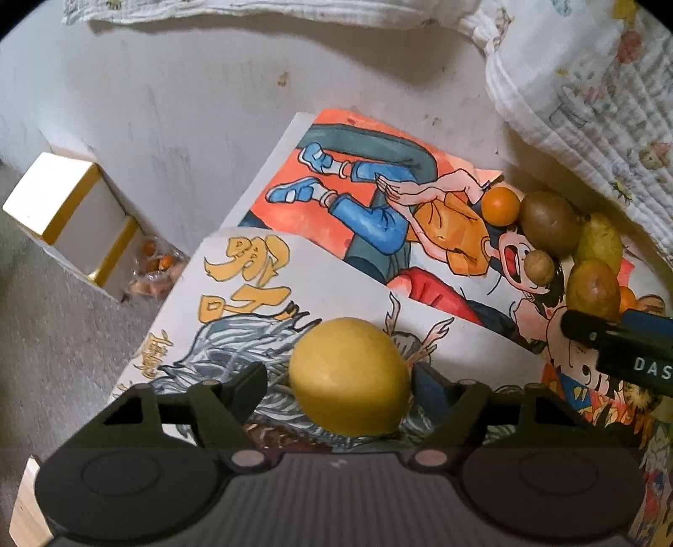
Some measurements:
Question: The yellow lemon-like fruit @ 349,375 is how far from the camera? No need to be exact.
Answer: 13 centimeters

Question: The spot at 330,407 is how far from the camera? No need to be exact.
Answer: 13 centimeters

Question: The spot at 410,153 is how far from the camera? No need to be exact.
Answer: 25 centimeters

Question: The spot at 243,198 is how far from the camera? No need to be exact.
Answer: 22 centimeters

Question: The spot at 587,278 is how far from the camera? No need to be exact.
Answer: 19 centimeters

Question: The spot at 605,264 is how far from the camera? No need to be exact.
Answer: 19 centimeters

